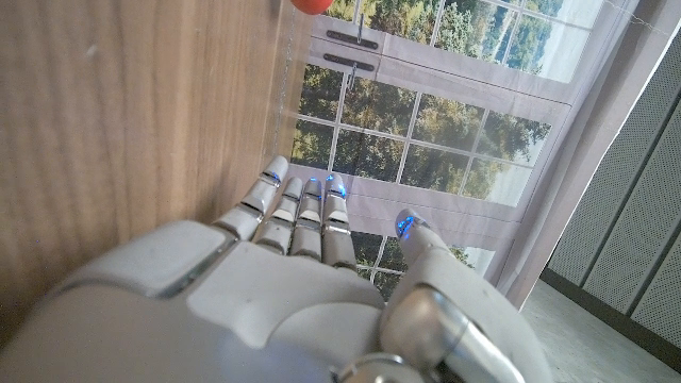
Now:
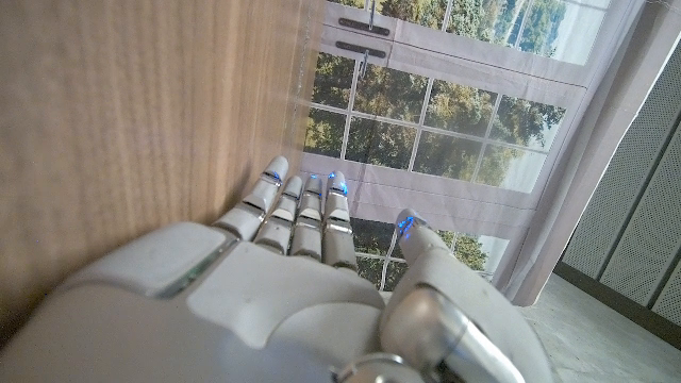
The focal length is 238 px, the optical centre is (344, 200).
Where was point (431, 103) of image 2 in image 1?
[419, 117]
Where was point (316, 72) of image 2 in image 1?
[303, 84]
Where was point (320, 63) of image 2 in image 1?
[308, 75]
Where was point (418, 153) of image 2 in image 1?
[406, 166]
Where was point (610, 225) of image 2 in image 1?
[593, 233]
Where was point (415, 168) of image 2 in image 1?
[402, 181]
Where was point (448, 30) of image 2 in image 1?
[436, 45]
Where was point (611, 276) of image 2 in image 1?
[593, 283]
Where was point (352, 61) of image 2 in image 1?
[340, 73]
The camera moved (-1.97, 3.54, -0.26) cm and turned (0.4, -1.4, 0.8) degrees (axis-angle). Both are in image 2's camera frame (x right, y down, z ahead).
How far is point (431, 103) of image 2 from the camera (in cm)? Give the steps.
Match in image 1: (419, 117)
Lens distortion: small, but non-square pixels can throw off triangulation
Estimated depth ~ 63.2 cm
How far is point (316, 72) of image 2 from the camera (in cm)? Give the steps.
Match in image 1: (303, 84)
Lens distortion: small, but non-square pixels can throw off triangulation
Estimated depth ~ 59.0 cm
